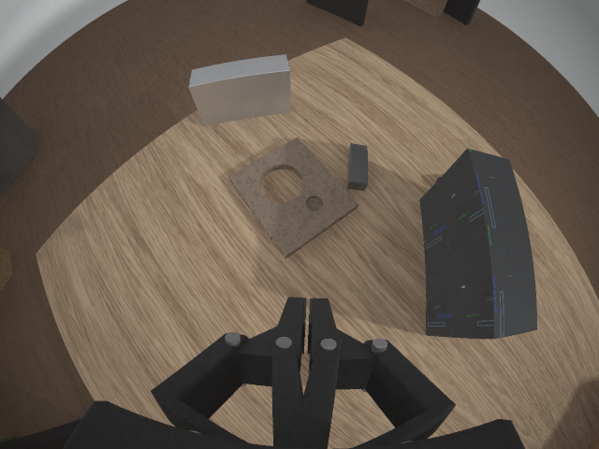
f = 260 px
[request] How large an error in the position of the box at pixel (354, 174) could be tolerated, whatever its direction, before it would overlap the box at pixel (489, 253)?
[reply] 69 millimetres.
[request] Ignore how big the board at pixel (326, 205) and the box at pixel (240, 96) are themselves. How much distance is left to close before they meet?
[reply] 51 millimetres.
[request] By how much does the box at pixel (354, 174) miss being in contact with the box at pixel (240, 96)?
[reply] 95 millimetres.
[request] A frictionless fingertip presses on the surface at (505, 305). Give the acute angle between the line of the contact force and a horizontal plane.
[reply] 90 degrees.
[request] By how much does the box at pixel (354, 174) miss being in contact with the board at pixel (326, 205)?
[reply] 7 millimetres.
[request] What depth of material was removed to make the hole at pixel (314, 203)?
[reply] 6 millimetres.
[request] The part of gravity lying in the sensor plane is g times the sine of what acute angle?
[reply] 20 degrees.
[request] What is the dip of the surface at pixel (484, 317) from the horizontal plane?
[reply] 90 degrees.
